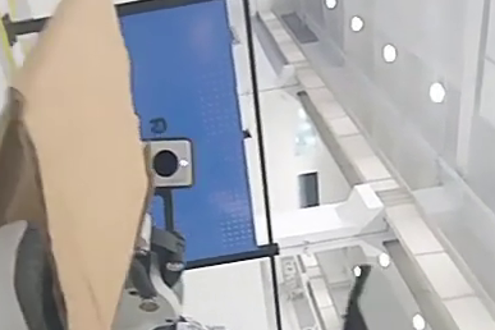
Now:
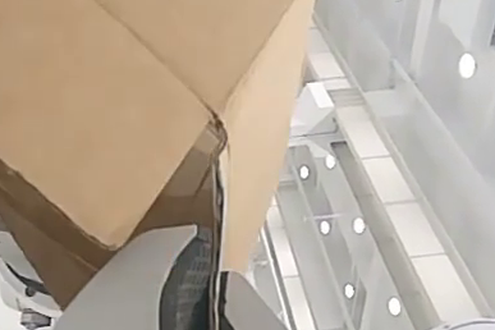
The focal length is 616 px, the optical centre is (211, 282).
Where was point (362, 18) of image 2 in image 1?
[404, 121]
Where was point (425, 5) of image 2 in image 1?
[465, 105]
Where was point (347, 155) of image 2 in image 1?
[400, 253]
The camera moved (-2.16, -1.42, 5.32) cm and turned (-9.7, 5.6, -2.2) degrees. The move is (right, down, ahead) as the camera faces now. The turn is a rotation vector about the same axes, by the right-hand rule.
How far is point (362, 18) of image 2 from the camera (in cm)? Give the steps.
In image 1: (404, 121)
Lens distortion: small
Without the rotation = (404, 121) rotated by (9.7, -5.6, 2.2) degrees = (357, 16)
Disparity in x = 357 - 362 = -5 px, too small to triangulate
Depth ≈ 672.2 cm
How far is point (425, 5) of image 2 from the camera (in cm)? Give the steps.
In image 1: (465, 105)
Lens distortion: small
Without the rotation = (465, 105) rotated by (9.7, -5.6, 2.2) degrees = (419, 3)
Disparity in x = 419 - 425 = -6 px, too small to triangulate
Depth ≈ 586.3 cm
